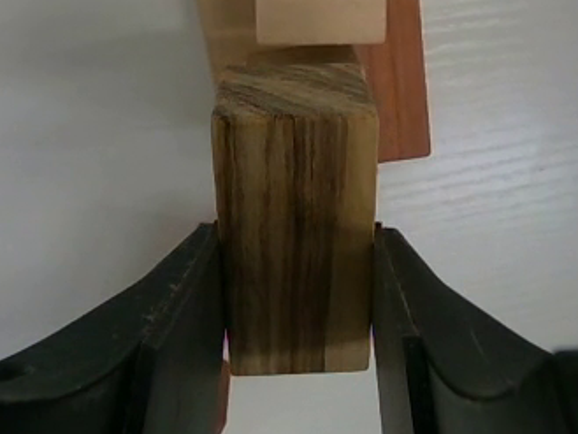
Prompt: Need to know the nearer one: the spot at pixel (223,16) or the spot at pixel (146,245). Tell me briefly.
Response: Closer: the spot at pixel (223,16)

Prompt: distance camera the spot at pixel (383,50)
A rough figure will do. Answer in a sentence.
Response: That's 0.19 meters.

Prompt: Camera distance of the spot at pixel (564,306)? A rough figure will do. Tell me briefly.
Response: 0.24 meters, roughly.

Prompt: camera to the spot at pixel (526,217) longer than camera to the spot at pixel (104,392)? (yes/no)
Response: Yes.

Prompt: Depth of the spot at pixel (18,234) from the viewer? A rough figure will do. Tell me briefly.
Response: Maybe 0.23 meters.

